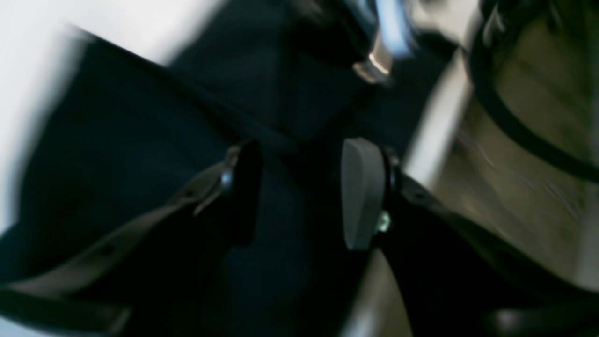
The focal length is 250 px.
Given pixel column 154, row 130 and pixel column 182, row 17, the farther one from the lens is pixel column 182, row 17.
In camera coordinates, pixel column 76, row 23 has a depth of 17.7 centimetres.
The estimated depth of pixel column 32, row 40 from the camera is 16.9 centimetres.
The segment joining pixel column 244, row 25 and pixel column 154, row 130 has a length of 9.9 centimetres.
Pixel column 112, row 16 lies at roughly 18.3 centimetres from the camera.
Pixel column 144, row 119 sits 16.3 centimetres from the camera.
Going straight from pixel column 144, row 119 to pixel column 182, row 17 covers 9.0 centimetres.
